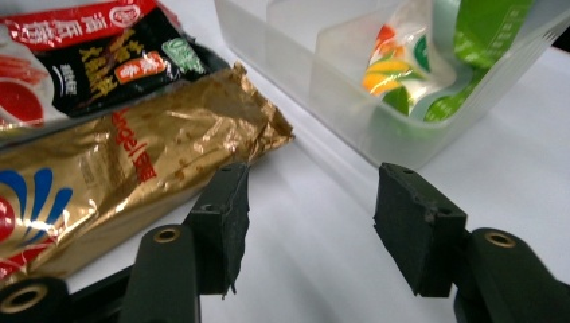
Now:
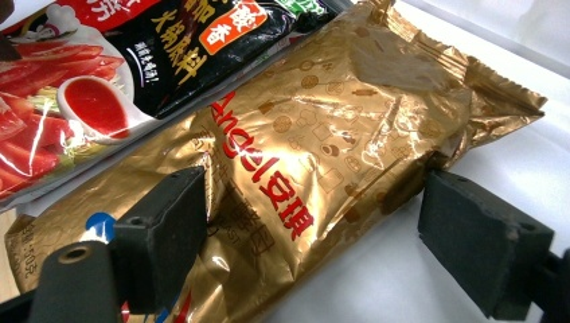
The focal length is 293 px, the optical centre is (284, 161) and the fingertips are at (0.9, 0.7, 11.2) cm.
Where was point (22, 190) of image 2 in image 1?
out of view
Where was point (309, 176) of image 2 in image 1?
[159, 152]
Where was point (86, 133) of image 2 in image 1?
[6, 120]
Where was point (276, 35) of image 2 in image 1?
[170, 79]
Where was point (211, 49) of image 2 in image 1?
[122, 79]
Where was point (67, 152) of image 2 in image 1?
out of view
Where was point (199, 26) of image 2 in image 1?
[117, 63]
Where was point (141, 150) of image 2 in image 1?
[52, 137]
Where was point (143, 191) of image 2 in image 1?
[46, 161]
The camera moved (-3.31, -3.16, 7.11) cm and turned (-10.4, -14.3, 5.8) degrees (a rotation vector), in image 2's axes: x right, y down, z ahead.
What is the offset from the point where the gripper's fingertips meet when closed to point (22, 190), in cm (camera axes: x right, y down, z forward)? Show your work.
Match in image 1: out of view, so can't triangulate
Estimated depth ≈ 12.3 cm
Right of the camera = (x − centre x) × depth / focal length = (22 − 284) × 12.3 / 293 = -11.0 cm
Down from the camera = (y − centre y) × depth / focal length = (190 − 161) × 12.3 / 293 = 1.2 cm
Offset = (right, down, depth) − fingertips = (-11.0, 1.2, 12.3) − (0.9, 0.7, 11.2) = (-11.9, 0.5, 1.1) cm
If I closed now, would that point be between the fingertips? no
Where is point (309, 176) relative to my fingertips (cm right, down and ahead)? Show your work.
Match in image 1: (159, 152)
Lens distortion: small
With the camera's turn undone = (159, 152) rotated by (10.4, 14.3, -5.8) degrees = (234, 109)
Shift in x = 234 − 309 = -75 px
Pixels from centre = 234 − 284 = -50 px
Depth = (focal length × move right − pixels from centre × move ahead) / shift = (293 × (-3.31) − (-50) × 7.11) / (-75) = (-969.83 − (-355.5)) / (-75) = -614.33 / (-75) = 8.2 cm
Right of the camera = (x − centre x) × depth / focal length = (309 − 284) × 8.2 / 293 = 0.7 cm
Down from the camera = (y − centre y) × depth / focal length = (176 − 161) × 8.2 / 293 = 0.4 cm
Offset = (right, down, depth) − fingertips = (0.7, 0.4, 8.2) − (0.9, 0.7, 11.2) = (-0.2, -0.3, -3.0) cm
If I closed now, would that point be between the fingertips? maybe
